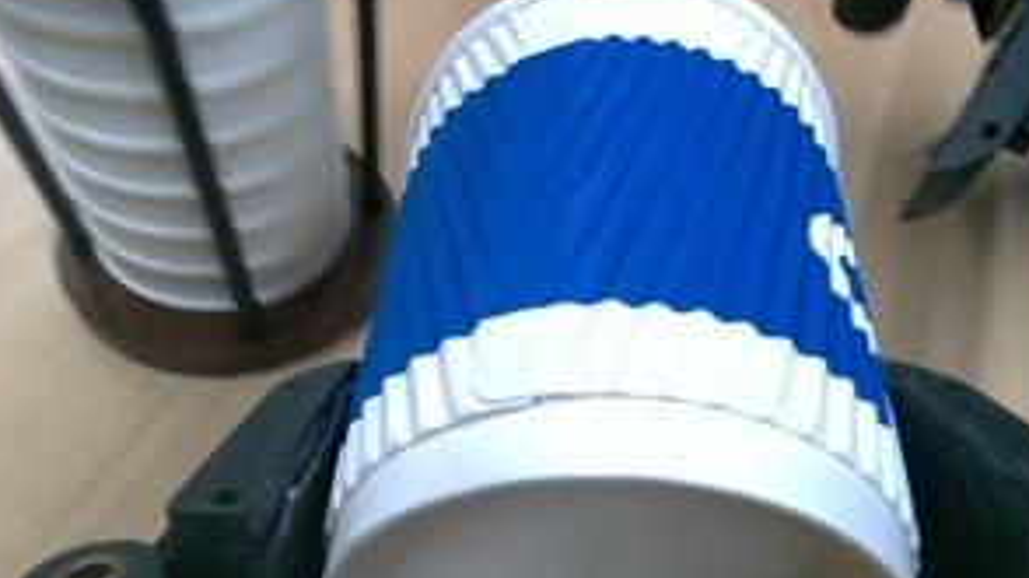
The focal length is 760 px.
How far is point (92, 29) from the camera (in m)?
0.154
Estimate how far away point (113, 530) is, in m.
0.198
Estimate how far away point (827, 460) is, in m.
0.061
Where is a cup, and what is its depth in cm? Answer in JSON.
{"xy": [631, 299], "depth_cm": 6.5}
